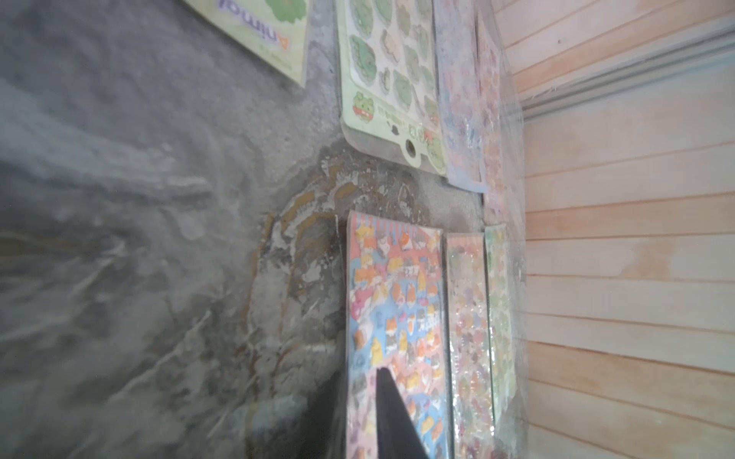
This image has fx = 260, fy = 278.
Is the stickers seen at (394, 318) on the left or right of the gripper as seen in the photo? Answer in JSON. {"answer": "right"}
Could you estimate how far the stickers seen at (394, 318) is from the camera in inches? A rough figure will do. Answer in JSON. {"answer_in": 5}
